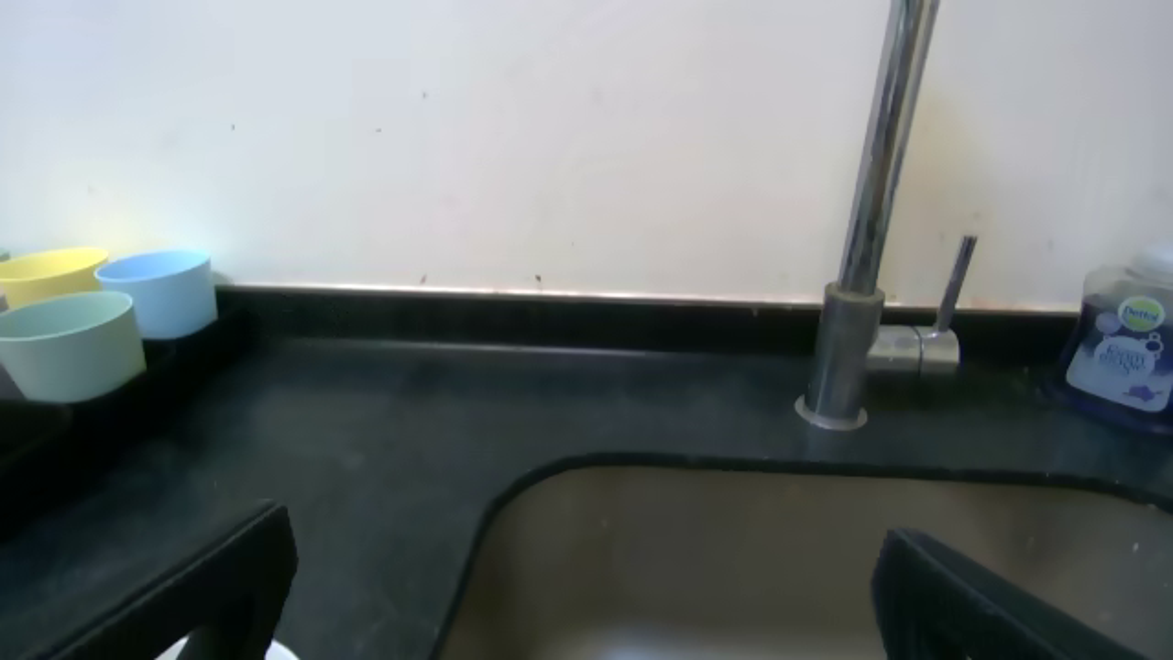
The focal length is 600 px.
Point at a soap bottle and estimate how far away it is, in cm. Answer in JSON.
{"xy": [1113, 374], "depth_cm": 41.5}
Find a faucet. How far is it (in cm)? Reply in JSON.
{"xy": [856, 347], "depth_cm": 39.2}
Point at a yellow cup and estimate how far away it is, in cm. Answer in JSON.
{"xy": [50, 274], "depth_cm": 48.2}
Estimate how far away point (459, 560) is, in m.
0.30
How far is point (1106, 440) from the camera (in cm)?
39.7
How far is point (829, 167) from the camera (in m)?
0.45
